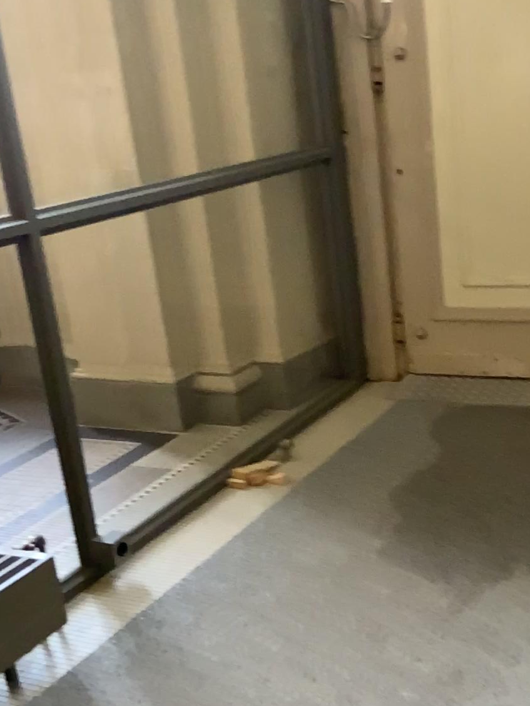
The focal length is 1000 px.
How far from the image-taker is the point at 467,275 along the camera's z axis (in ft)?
14.9

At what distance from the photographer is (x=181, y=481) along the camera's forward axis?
3.95m

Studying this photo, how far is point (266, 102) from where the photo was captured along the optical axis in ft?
15.0

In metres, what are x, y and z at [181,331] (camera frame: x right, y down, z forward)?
(-0.37, -0.09, 4.52)

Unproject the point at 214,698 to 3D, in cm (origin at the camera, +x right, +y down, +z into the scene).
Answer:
(-13, 87, 249)

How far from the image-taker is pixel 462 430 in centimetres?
411

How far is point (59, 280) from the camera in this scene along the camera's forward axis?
4727 millimetres

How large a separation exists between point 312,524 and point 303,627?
67 centimetres

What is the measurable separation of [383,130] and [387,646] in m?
2.68

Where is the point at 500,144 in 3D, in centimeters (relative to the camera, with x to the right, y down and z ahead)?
(102, -91, 430)

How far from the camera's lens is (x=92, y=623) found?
2957 millimetres

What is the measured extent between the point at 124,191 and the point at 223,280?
123 centimetres

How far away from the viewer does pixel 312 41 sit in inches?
181

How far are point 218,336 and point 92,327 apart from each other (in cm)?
59

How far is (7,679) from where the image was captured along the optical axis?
8.74 ft

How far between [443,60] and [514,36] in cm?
32

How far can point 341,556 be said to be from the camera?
10.3 ft
